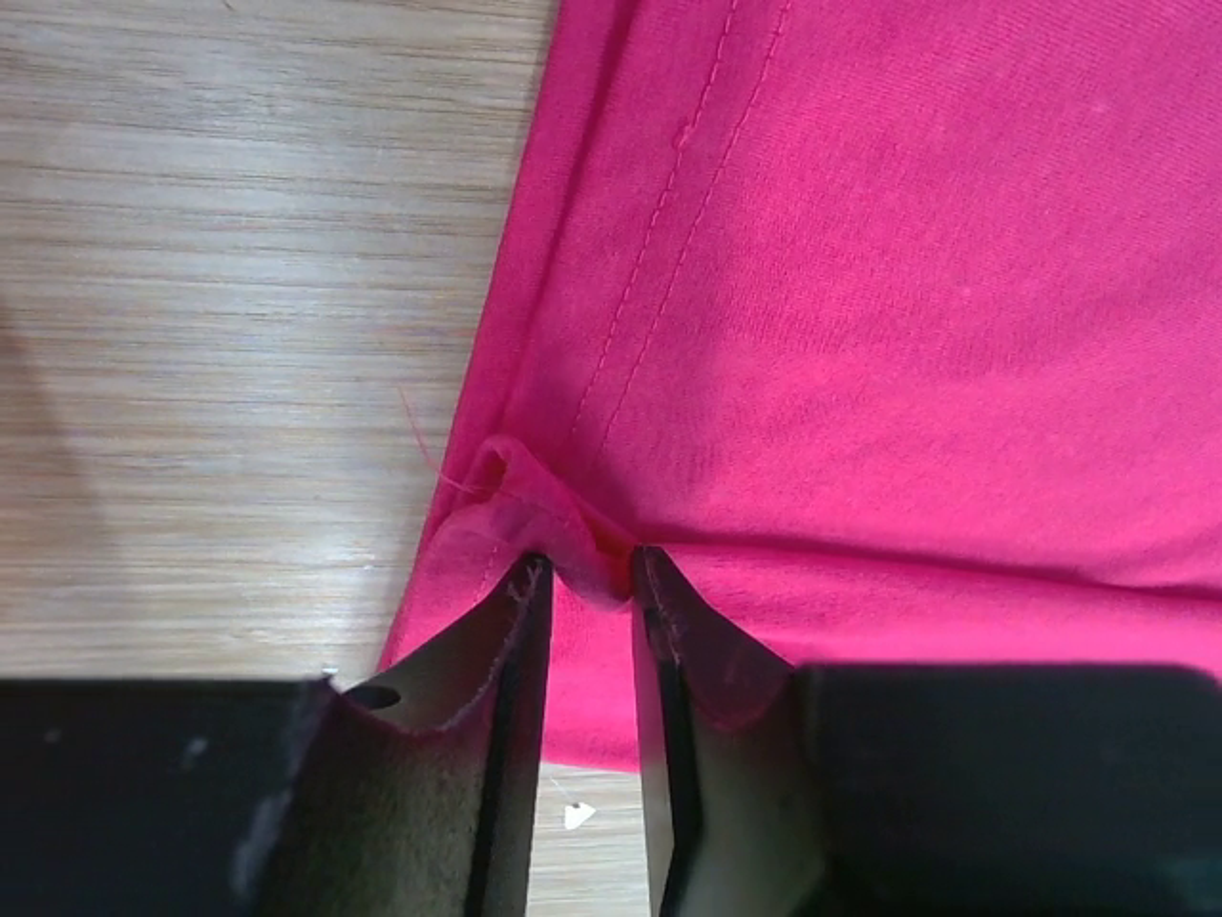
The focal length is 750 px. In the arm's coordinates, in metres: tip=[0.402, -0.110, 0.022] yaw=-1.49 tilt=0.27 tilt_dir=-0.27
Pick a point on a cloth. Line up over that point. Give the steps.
Cloth: at (850, 329)
Going straight down, the gripper lands at: (595, 554)
Gap right in the image: about 0.045 m
Gap up in the image: about 0.045 m
Image right, in the arm's axes = (cos(yaw), sin(yaw)) = (cos(-1.49), sin(-1.49)) = (0.081, -0.997)
Image up, in the arm's axes = (-sin(yaw), cos(yaw)) = (0.997, 0.081)
Move = gap right * image right + gap up * image up = 0.045 * (0.081, -0.997) + 0.045 * (0.997, 0.081) = (0.049, -0.041) m
Target = tip + move = (0.402, -0.110) + (0.049, -0.041) = (0.451, -0.151) m
Distance to move = sqrt(0.049^2 + (-0.041)^2) = 0.064 m
Lined up to begin with (within 0.02 m)? 0.064 >= 0.02, so no
